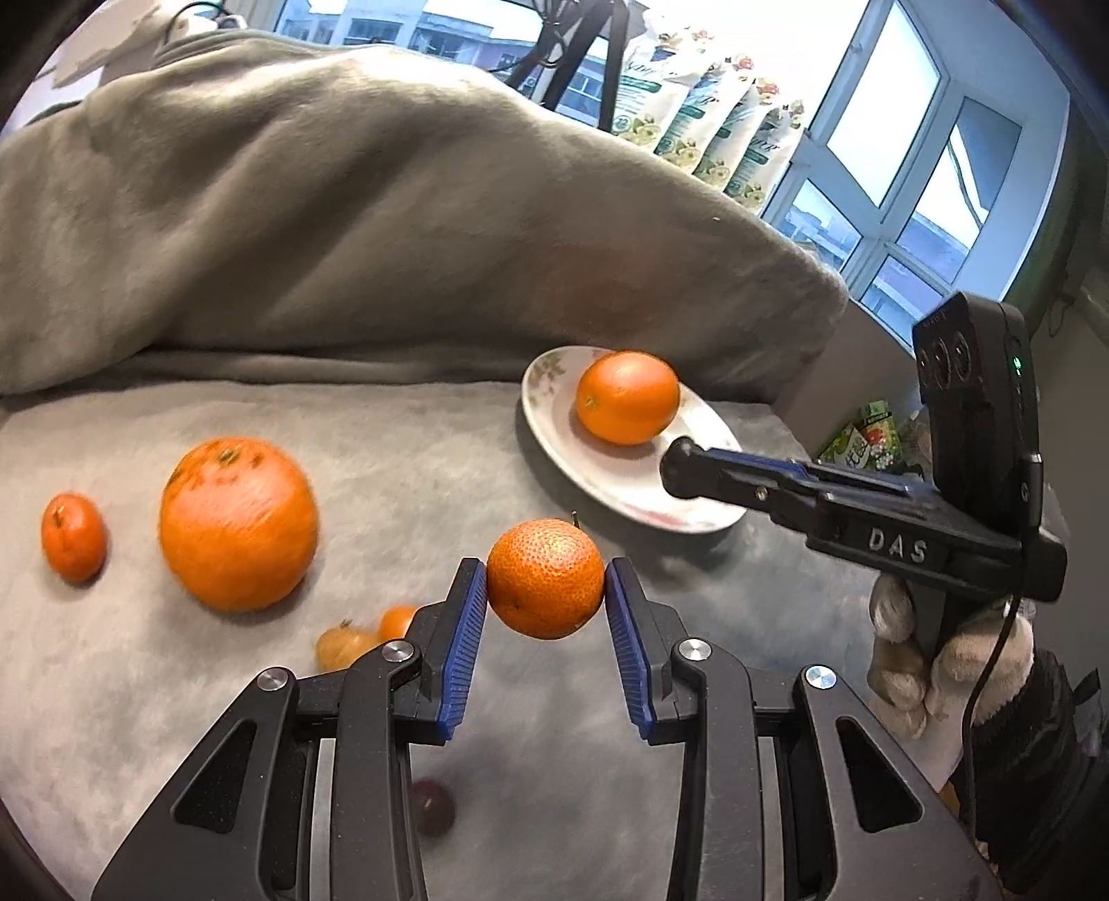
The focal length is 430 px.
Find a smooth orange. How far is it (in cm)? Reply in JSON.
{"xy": [627, 396], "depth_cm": 26.3}
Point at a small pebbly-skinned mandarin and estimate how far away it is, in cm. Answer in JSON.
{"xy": [545, 579], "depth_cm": 11.1}
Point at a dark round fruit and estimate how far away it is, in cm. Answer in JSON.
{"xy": [434, 804], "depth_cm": 10.7}
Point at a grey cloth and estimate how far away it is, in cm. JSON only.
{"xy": [430, 443], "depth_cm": 24.6}
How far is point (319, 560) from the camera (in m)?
0.171
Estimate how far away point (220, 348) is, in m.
0.209
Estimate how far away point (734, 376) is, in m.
0.421
